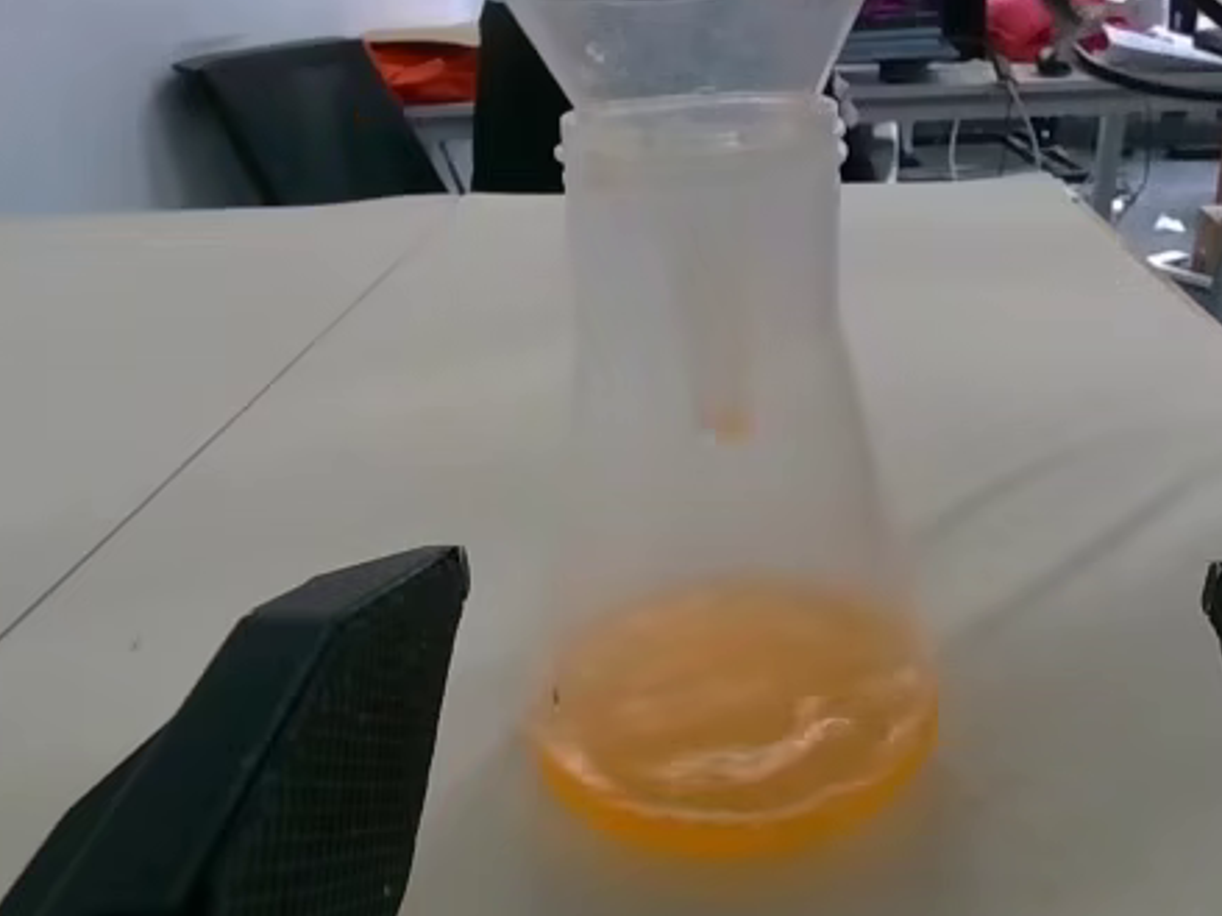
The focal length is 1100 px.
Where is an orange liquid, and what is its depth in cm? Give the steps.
Location: (713, 747)
Endpoints: (530, 731), (933, 708)
Size in the image = √((933 − 530)² + (731 − 708)²) = 404 px
Real size ≈ 8.6 cm
Depth = focal length × real size / size in the image = 1100 × 8.6 / 404 = 23.4 cm
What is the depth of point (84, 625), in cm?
29.5
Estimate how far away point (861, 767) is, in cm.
22.1
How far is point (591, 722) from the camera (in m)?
0.23
